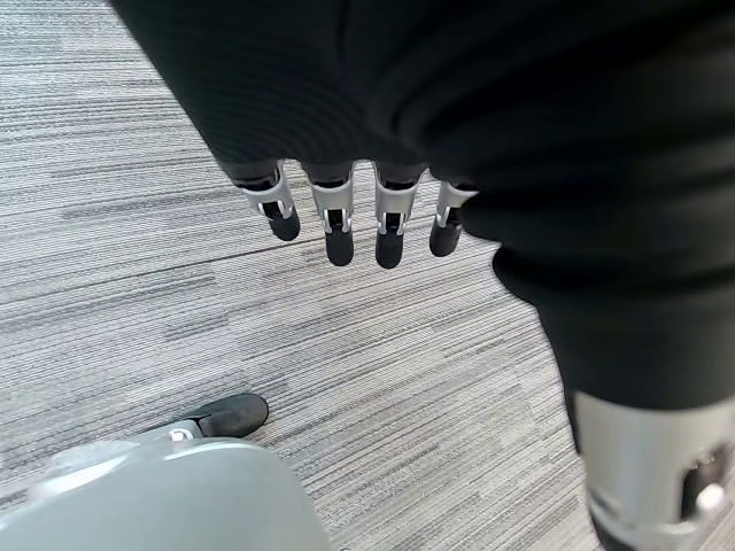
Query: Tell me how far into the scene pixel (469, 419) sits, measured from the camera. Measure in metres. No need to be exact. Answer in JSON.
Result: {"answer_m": 0.66}
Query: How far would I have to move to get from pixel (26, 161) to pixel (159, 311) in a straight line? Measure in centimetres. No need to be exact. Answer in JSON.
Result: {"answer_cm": 28}
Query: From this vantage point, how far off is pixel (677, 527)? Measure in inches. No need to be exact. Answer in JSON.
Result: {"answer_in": 3}
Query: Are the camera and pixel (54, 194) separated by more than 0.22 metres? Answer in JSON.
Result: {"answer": true}
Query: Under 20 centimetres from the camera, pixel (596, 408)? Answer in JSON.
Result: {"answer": true}
